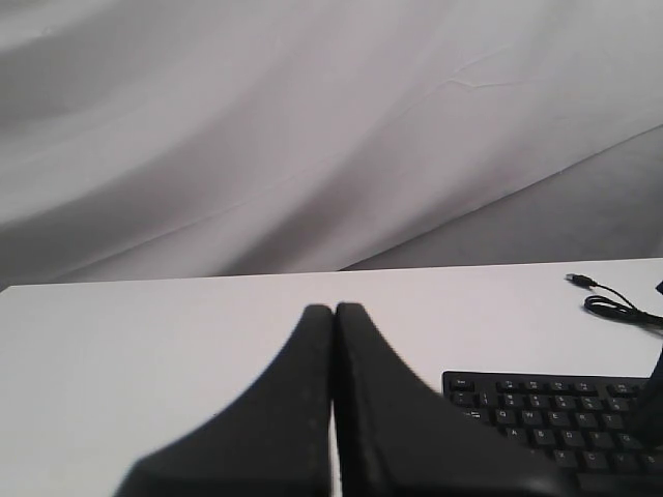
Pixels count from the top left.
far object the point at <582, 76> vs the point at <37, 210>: point at <37, 210>
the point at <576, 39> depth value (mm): 596
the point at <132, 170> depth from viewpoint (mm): 715
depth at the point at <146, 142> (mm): 697
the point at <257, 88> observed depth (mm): 647
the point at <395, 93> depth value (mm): 634
